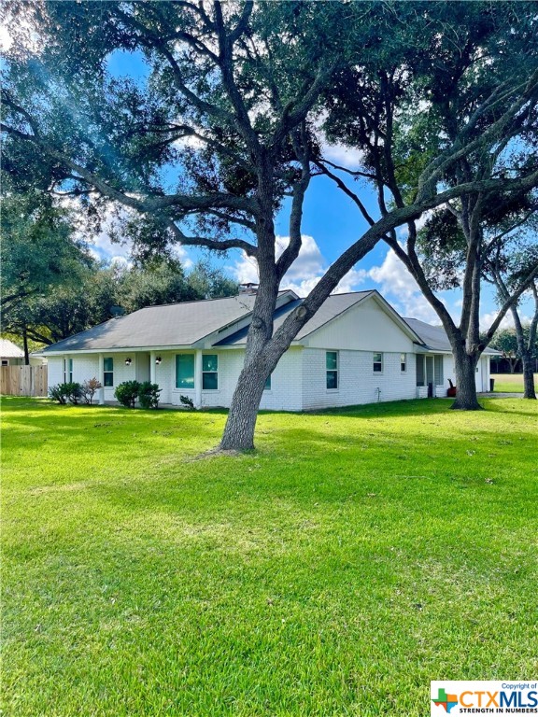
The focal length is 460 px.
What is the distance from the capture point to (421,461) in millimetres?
7645

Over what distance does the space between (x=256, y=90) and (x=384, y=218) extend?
4718mm

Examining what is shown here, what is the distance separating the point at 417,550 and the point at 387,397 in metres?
17.4

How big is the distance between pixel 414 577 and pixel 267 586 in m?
1.12

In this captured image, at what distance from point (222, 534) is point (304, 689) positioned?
7.00 feet

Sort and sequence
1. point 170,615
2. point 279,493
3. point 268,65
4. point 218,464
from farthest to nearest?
point 268,65, point 218,464, point 279,493, point 170,615

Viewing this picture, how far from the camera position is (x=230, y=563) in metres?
3.71

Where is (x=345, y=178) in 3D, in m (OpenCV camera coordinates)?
(2.39, -5.63, 14.30)

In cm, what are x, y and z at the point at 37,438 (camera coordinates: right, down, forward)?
(-536, 185, 1057)

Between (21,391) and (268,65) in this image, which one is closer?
(268,65)

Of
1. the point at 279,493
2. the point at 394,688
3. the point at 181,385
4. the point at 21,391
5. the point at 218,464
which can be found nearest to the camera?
the point at 394,688

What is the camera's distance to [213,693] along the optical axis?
2.31m

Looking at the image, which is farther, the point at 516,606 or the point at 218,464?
the point at 218,464

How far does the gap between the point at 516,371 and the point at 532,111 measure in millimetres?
56097

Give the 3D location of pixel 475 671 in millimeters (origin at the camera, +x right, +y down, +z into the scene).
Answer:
(1115, 1689, 2459)

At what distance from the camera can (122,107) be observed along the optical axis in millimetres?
10305

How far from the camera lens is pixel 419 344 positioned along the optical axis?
73.8 ft

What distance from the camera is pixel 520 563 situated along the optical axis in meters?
3.72

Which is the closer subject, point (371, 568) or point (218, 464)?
point (371, 568)

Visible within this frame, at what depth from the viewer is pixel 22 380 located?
27766 millimetres

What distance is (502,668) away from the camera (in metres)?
2.47

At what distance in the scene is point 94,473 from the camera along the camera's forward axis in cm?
693

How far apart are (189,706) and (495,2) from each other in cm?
966
